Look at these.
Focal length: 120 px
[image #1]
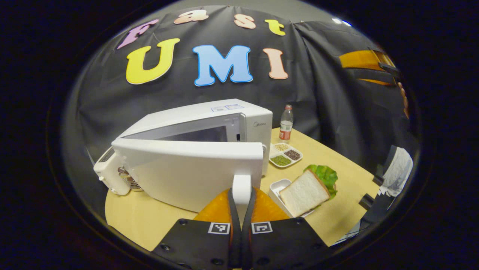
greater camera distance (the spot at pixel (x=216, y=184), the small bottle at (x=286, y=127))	small bottle at (x=286, y=127)
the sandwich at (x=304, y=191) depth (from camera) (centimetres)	23.8
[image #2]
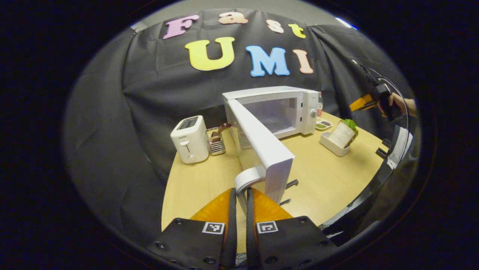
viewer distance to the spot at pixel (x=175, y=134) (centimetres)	43.0
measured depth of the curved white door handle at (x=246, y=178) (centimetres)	13.6
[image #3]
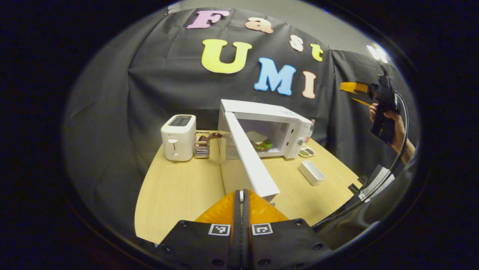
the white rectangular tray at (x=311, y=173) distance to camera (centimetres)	48.3
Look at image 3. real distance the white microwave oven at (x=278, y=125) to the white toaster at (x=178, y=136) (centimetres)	53.7
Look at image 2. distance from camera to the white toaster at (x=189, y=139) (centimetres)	44.4
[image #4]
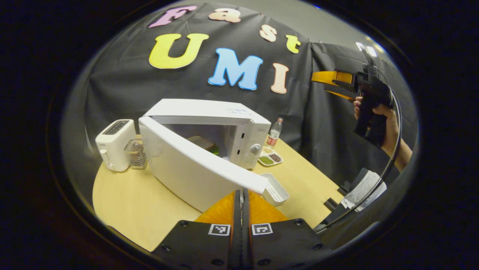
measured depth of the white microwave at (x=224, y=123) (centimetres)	40.7
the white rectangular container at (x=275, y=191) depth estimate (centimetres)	43.1
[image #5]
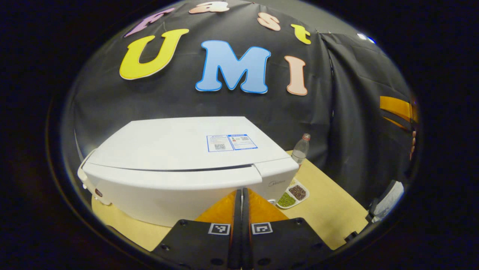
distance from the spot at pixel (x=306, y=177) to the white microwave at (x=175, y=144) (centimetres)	59.4
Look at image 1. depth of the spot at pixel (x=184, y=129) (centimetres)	26.8
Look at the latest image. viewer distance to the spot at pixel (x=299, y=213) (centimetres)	31.4
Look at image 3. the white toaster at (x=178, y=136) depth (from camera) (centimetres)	43.4
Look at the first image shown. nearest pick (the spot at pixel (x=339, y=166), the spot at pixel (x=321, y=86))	spot at pixel (x=339, y=166)
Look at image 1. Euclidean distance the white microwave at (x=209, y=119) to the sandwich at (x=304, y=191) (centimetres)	31.3
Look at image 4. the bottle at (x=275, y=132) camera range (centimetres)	74.8
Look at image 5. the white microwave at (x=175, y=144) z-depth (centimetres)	20.6
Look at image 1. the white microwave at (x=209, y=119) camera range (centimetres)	28.3
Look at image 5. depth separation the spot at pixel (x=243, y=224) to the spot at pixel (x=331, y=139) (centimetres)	67.7
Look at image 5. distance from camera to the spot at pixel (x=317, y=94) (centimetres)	66.2
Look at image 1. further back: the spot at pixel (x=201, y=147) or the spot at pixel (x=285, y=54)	spot at pixel (x=285, y=54)
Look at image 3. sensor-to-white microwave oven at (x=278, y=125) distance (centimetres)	67.4
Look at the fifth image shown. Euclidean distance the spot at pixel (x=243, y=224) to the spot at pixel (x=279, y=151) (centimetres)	17.6
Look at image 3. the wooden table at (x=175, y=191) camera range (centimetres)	34.1
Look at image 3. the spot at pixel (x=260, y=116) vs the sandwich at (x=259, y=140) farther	sandwich at (x=259, y=140)
